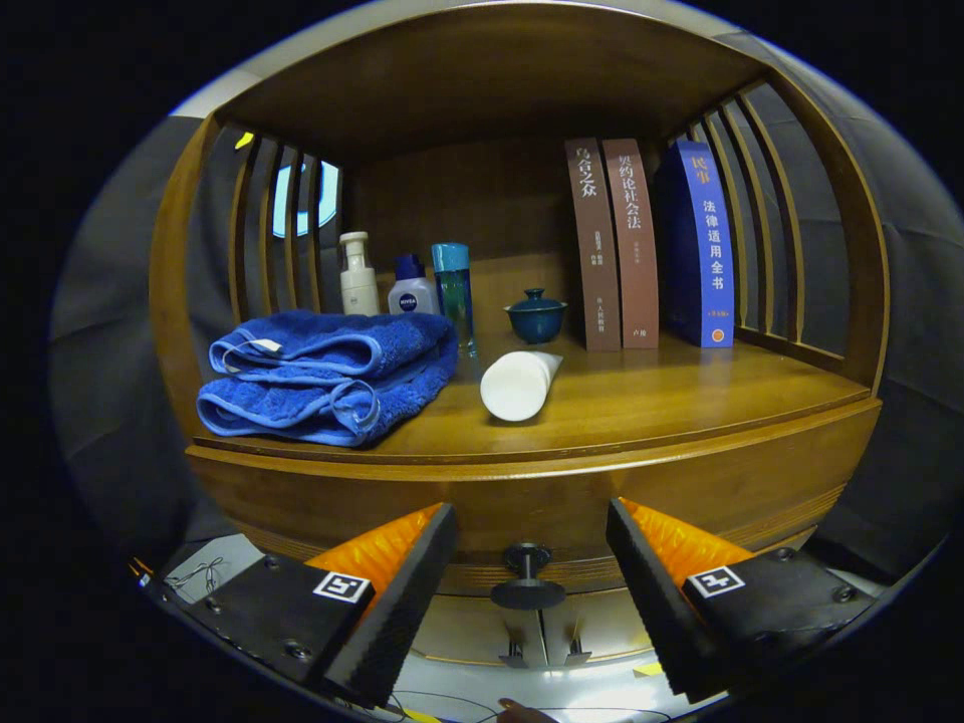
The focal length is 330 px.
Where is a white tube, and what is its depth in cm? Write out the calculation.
Location: (518, 384)
Endpoints: (484, 372), (548, 395)
Apparent size = √((548 - 484)² + (395 - 372)²) = 68 px
Real size ≈ 3.6 cm
Depth = focal length · real size / apparent size = 330 · 3.6 / 68 = 17.5 cm
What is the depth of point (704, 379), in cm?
21.9
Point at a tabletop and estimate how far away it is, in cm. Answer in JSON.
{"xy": [682, 397], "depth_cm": 19.2}
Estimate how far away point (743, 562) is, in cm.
6.2
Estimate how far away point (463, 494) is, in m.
0.131
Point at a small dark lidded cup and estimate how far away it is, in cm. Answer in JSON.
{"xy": [536, 315], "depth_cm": 34.8}
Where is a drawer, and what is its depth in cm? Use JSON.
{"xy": [732, 492], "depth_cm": 13.5}
